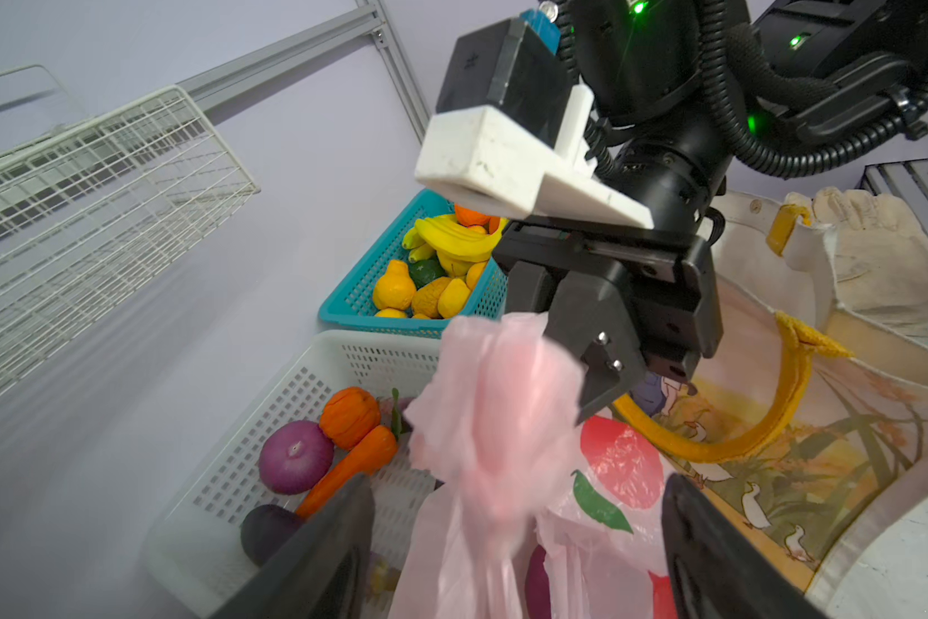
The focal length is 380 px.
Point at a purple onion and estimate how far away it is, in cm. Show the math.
Position in the image: (298, 448)
Endpoints: (274, 433), (314, 485)
Size in the image = sqrt((314 - 274)^2 + (485 - 433)^2) = 66 px
Actual size ≈ 7.2 cm
Depth = focal length * actual size / size in the image = 380 * 7.2 / 66 = 41.5 cm
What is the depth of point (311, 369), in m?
0.500
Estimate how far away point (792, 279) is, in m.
0.274
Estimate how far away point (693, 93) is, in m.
0.171
